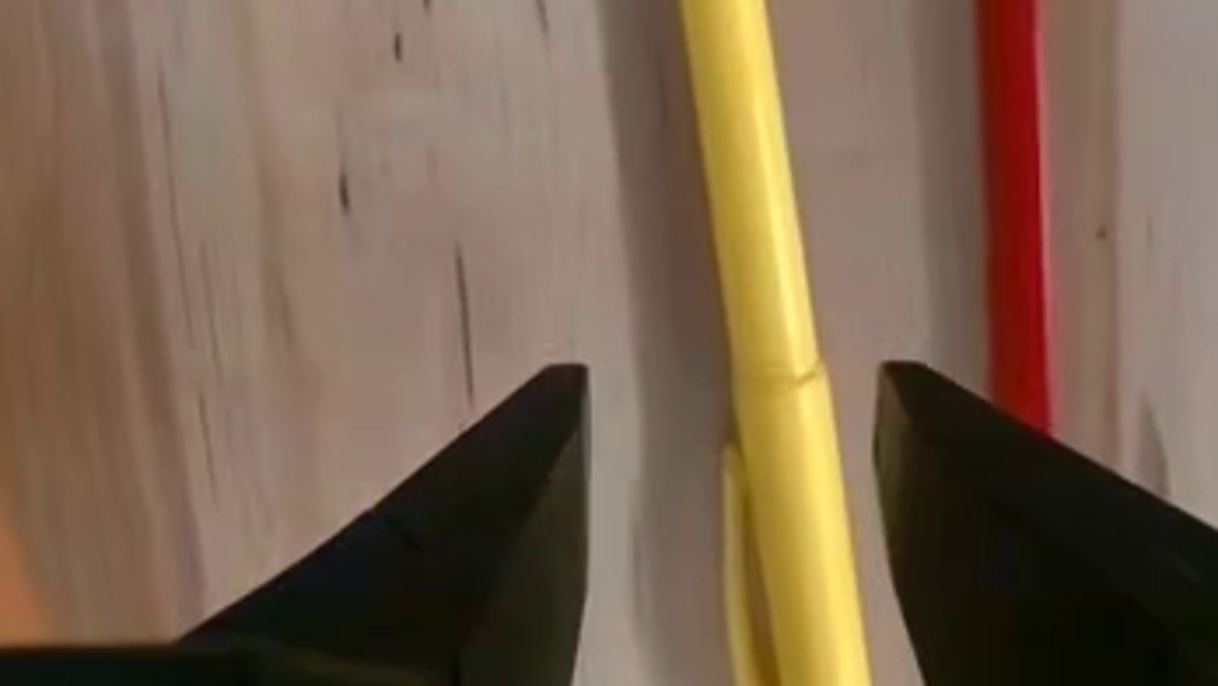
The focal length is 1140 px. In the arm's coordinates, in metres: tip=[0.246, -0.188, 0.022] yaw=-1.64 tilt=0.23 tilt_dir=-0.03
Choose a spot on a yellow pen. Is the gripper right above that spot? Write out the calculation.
Yellow pen: pixel (743, 288)
Going straight down, the gripper lands at: (730, 341)
Gap right in the picture ~ 0.001 m
Gap up in the picture ~ 0.006 m
Picture right, in the arm's axes = (cos(yaw), sin(yaw)) = (cos(-1.64), sin(-1.64)) = (-0.069, -0.998)
Picture up, in the arm's axes = (-sin(yaw), cos(yaw)) = (0.998, -0.069)
Move = gap right * picture right + gap up * picture up = 0.001 * (-0.069, -0.998) + 0.006 * (0.998, -0.069) = (0.006, -0.001) m
Target = tip + move = (0.246, -0.188) + (0.006, -0.001) = (0.252, -0.189) m
Length of the move = sqrt(0.006**2 + (-0.001)**2) = 0.006 m
Lined up (within 0.02 m)? 0.006 < 0.02, so yes
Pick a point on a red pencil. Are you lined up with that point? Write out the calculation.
Red pencil: pixel (1006, 5)
Going straight down, the gripper lands at: (730, 341)
Gap right in the picture ~ 0.031 m
Gap up in the picture ~ 0.039 m
Picture right, in the arm's axes = (cos(yaw), sin(yaw)) = (cos(-1.64), sin(-1.64)) = (-0.069, -0.998)
Picture up, in the arm's axes = (-sin(yaw), cos(yaw)) = (0.998, -0.069)
Move = gap right * picture right + gap up * picture up = 0.031 * (-0.069, -0.998) + 0.039 * (0.998, -0.069) = (0.037, -0.034) m
Target = tip + move = (0.246, -0.188) + (0.037, -0.034) = (0.283, -0.222) m
Length of the move = sqrt(0.037**2 + (-0.034)**2) = 0.050 m
Lined up (within 0.02 m)? 0.050 >= 0.02, so no
